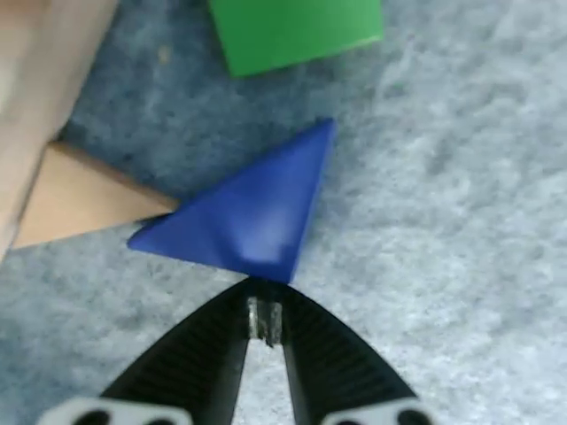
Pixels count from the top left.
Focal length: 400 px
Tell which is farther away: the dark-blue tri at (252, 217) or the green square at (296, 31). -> the dark-blue tri
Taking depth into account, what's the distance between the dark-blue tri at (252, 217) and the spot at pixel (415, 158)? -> 46 millimeters
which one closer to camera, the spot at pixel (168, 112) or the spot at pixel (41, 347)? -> the spot at pixel (168, 112)
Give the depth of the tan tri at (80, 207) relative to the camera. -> 105 millimeters
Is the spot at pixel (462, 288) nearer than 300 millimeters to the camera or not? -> yes
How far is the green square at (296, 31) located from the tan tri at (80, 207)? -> 70 millimeters
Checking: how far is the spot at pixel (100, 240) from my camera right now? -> 119 millimeters
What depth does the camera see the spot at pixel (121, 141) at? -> 107 millimeters
